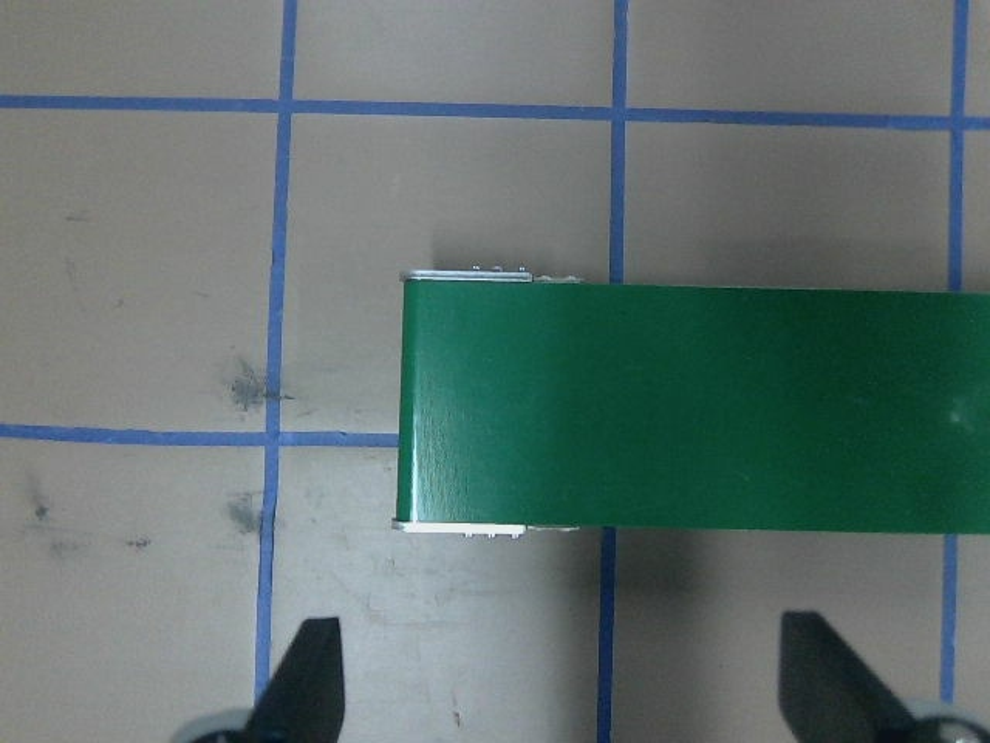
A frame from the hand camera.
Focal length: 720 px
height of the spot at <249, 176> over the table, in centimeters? 0.0 cm
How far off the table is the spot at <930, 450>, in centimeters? 6.6 cm
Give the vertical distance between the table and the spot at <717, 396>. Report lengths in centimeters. 6.7 cm
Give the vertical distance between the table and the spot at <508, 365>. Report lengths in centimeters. 6.8 cm
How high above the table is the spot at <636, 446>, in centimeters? 6.8 cm
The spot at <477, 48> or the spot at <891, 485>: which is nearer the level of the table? the spot at <477, 48>
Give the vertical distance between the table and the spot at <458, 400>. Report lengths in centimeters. 6.8 cm
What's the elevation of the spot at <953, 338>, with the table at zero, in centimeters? 6.6 cm
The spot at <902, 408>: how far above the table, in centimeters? 6.6 cm
